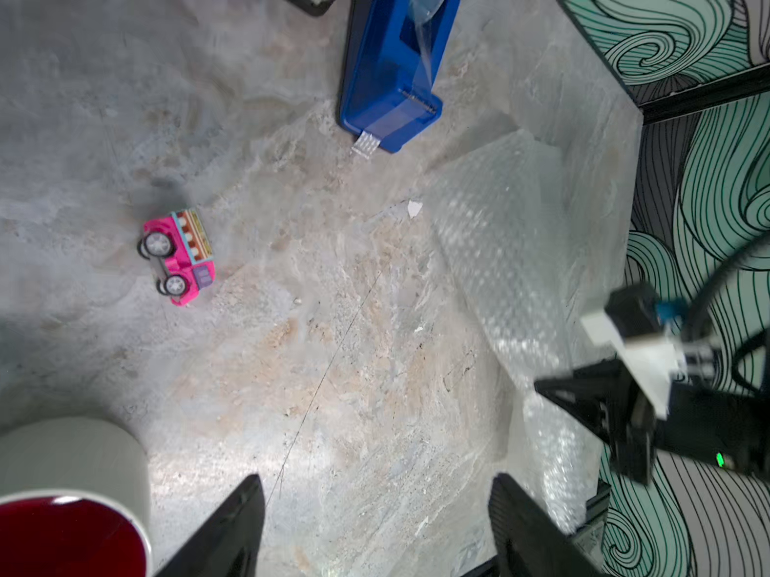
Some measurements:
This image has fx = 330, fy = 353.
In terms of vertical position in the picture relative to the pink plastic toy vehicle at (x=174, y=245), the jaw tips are further down.
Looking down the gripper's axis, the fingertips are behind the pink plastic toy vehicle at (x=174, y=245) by 11.3 cm.
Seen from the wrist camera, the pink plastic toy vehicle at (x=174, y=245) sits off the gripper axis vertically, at 2.9 cm up.
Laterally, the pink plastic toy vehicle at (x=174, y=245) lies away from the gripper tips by 11.4 cm left.
